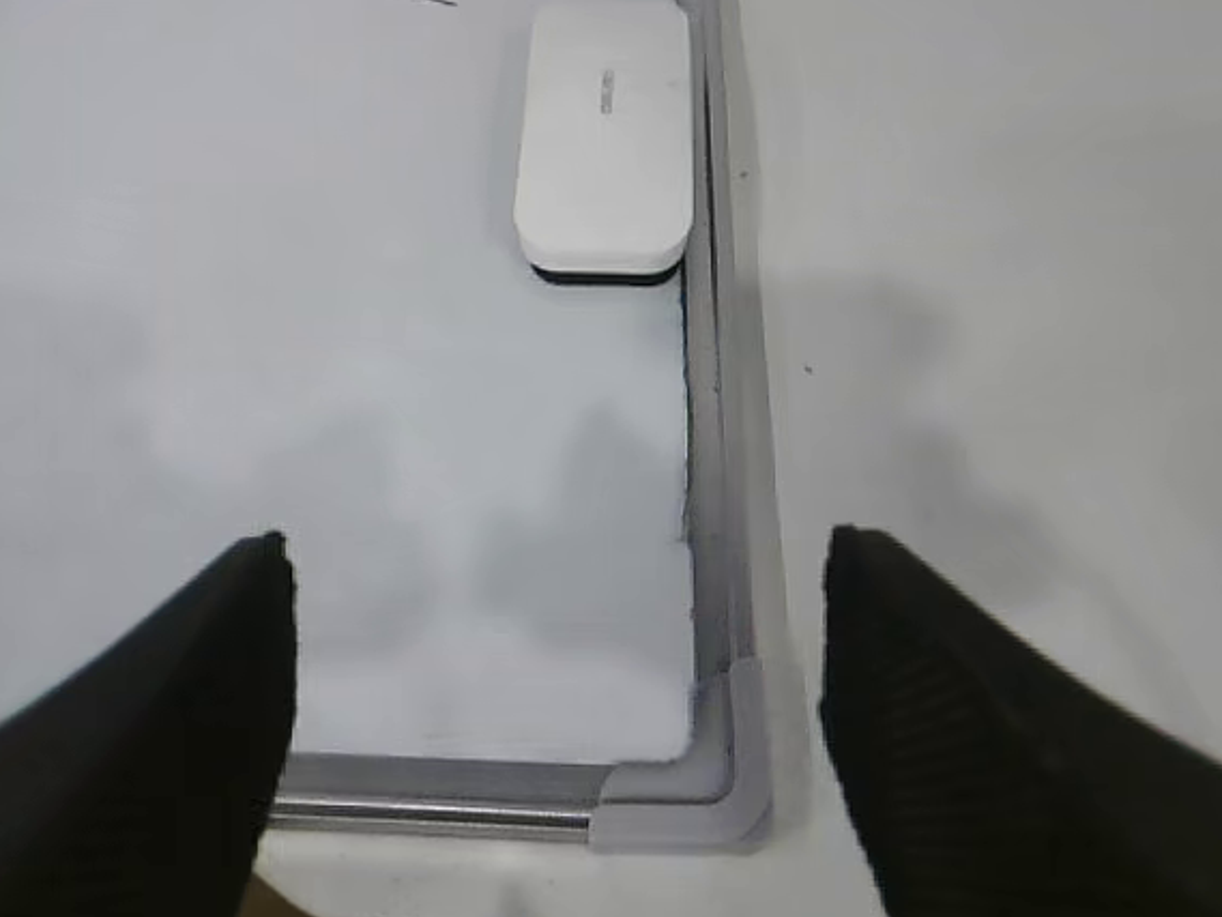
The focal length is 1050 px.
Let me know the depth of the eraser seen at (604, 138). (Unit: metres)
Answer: 0.380 metres.
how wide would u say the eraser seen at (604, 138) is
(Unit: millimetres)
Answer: 62 millimetres.
